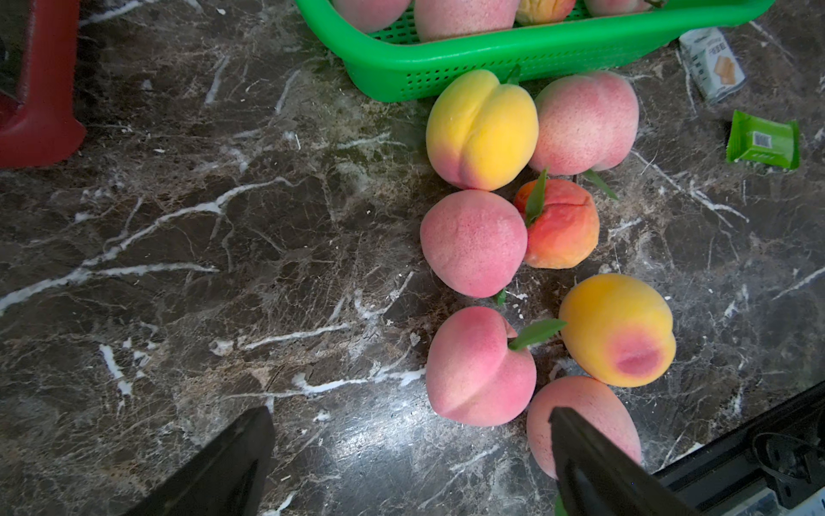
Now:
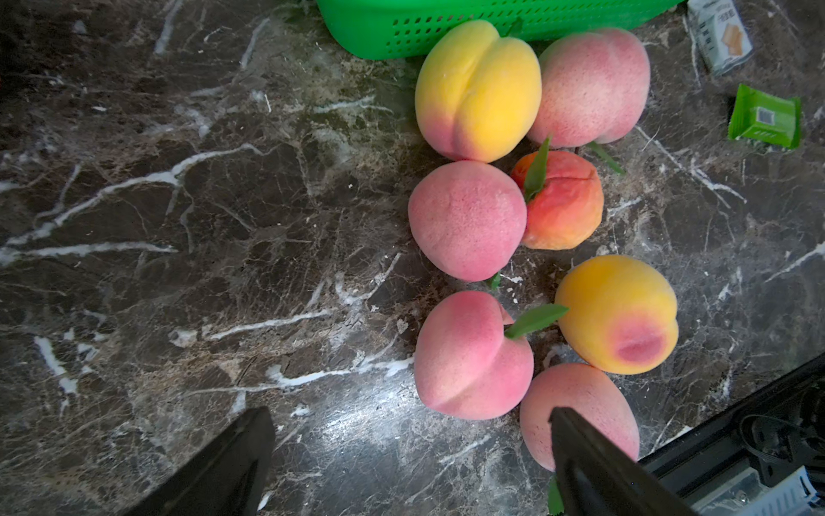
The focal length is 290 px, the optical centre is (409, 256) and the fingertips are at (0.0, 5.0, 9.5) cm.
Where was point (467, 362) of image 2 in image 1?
[473, 371]
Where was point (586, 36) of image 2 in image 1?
[578, 79]
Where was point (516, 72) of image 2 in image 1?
[514, 114]
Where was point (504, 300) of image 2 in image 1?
[510, 316]
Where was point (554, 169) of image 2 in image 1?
[551, 196]
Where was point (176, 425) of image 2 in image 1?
[213, 426]
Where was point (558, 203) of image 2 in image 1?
[556, 226]
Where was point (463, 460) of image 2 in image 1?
[473, 468]
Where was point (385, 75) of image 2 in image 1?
[399, 114]
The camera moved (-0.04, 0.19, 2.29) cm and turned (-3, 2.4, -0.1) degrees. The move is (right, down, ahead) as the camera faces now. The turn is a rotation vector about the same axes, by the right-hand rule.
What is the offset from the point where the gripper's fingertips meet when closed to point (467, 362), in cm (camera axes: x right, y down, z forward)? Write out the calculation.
Match in image 1: (473, 371)
Lens distortion: small
With the camera's turn undone = (473, 371) rotated by (3, -2.4, 0.1) degrees = (459, 353)
Shift in y = 353 - 362 = -9 px, too small to triangulate
Depth: about 16.5 cm
Right of the camera: about 3.3 cm
Down from the camera: about 5.6 cm
From the fingertips = (right, down, depth) - fingertips = (3.3, 5.6, 16.5) - (0.0, 5.0, 9.5) = (3.3, 0.6, 7.0) cm
Between the fingers? no
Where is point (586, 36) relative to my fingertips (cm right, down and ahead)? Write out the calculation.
Match in image 1: (578, 79)
Lens distortion: small
With the camera's turn undone = (578, 79) rotated by (3, -2.4, 0.1) degrees = (568, 62)
Shift in y = 62 - 36 = 26 px
Pixels from centre = 62 - 256 = -194 px
Depth = (focal length * move down - pixels from centre * move ahead) / shift = (290 * 0.19 - (-194) * 2.29) / 26 = (55.1 - (-444.26)) / 26 = 499.36 / 26 = 19.2 cm
Right of the camera: about 11.7 cm
Down from the camera: about -13.7 cm
From the fingertips = (right, down, depth) - fingertips = (11.7, -13.7, 19.2) - (0.0, 5.0, 9.5) = (11.7, -18.7, 9.7) cm
Between the fingers? no
